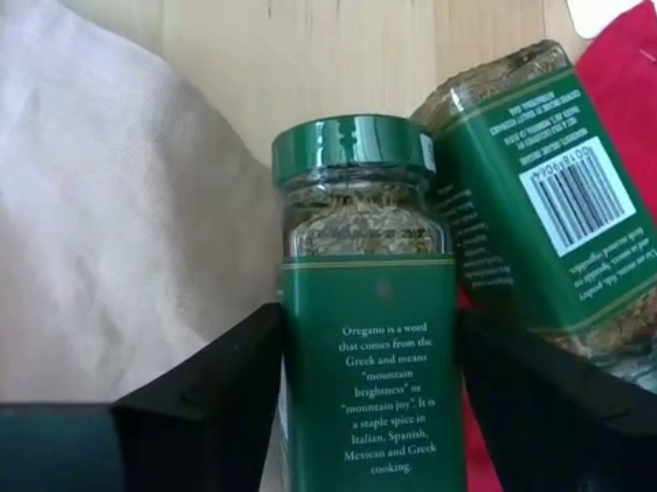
<question>Distance from camera: which is greater, the tan cloth near (29, 205) or the cap near (349, 148)?</question>
<answer>tan cloth</answer>
<question>distance the point at (297, 248) and the cap near (349, 148)
Use cm.</question>
<answer>2.5</answer>
<question>depth of the point at (351, 406)
Use cm.</question>
<answer>9.4</answer>
